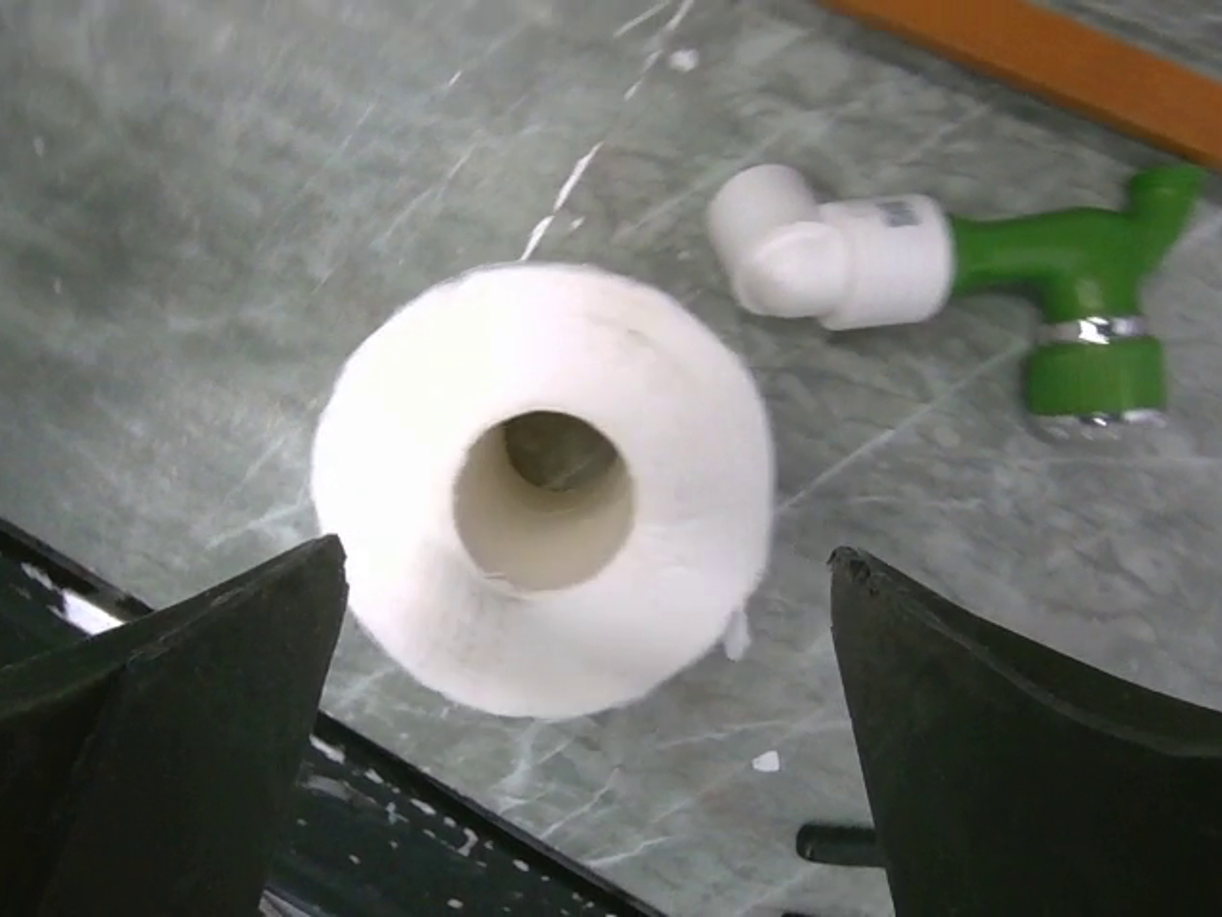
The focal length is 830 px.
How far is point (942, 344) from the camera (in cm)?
27.9
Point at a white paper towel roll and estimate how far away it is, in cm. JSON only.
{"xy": [545, 597], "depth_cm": 18.5}
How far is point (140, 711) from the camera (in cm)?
8.7
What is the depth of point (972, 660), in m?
0.089
